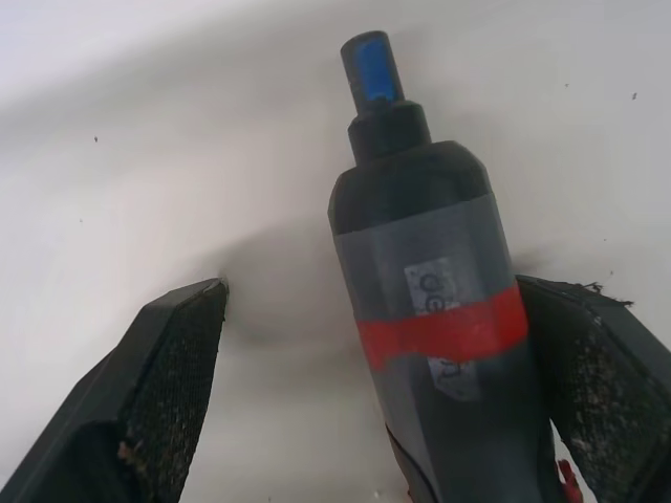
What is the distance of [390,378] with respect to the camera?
0.080 meters

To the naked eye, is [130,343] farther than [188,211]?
No

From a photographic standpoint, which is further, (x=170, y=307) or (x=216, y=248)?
(x=216, y=248)

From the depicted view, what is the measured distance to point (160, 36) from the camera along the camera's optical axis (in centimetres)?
10.0

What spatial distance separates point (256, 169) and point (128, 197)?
3.3cm

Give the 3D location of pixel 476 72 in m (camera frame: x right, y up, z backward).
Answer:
(0.033, 0.042, -0.098)

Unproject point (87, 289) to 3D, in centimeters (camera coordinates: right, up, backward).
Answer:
(-6.3, -1.0, -10.6)

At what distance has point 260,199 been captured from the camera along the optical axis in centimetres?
10.3

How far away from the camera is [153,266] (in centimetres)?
10.5

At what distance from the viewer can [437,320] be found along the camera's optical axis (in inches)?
2.94

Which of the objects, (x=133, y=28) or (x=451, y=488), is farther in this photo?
(x=133, y=28)

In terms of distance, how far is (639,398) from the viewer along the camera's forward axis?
59 mm

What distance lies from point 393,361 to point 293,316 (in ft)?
0.108

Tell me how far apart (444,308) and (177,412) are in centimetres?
5.0

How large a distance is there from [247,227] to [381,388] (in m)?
0.050

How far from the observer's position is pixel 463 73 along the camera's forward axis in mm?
98

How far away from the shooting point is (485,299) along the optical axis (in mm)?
76

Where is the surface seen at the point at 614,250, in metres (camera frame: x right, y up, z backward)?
(0.068, 0.000, -0.101)

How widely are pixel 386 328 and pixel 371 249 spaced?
0.015m

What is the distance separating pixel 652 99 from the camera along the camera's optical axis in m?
0.099

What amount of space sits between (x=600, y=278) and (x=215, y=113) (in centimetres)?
10.2
